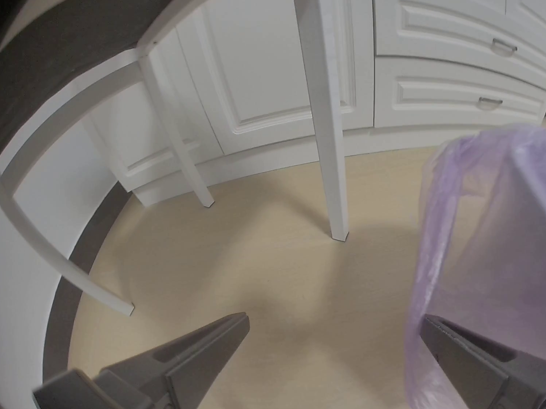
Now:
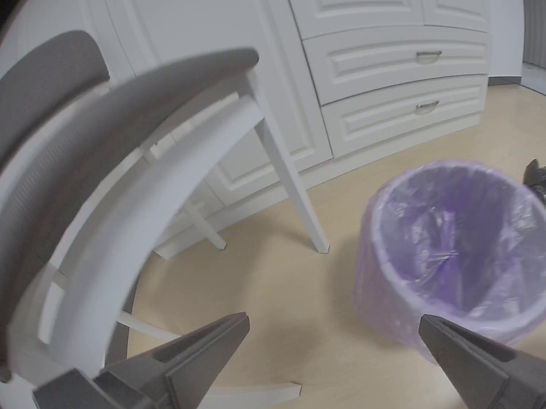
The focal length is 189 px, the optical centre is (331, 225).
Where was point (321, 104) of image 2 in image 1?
[377, 54]
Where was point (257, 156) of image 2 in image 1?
[281, 94]
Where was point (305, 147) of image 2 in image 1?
[343, 102]
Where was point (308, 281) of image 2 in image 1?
[308, 276]
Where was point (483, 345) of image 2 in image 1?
on the gripper
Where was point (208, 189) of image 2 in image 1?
[208, 128]
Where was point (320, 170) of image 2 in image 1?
[352, 139]
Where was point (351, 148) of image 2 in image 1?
[397, 121]
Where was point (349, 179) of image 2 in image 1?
[386, 159]
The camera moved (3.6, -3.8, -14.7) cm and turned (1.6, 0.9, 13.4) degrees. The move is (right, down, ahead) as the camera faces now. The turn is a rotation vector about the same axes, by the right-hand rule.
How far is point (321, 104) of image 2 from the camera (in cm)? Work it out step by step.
In image 1: (377, 54)
Lens distortion: too large to triangulate
Depth ~ 48.0 cm
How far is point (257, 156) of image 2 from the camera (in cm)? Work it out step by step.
In image 1: (281, 94)
Lens distortion: too large to triangulate
Depth ~ 52.1 cm
